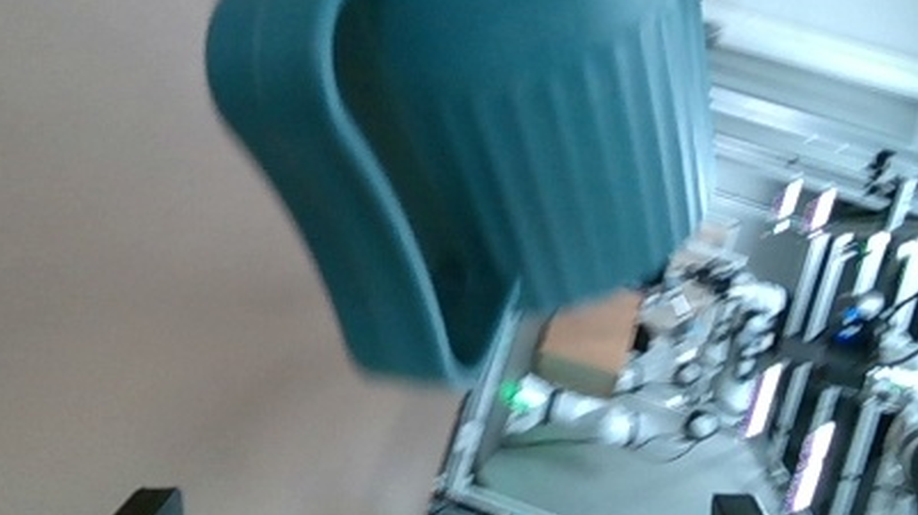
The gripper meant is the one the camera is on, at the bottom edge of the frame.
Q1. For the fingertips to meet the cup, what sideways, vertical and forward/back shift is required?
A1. right by 0.4cm, up by 8.4cm and back by 3.4cm

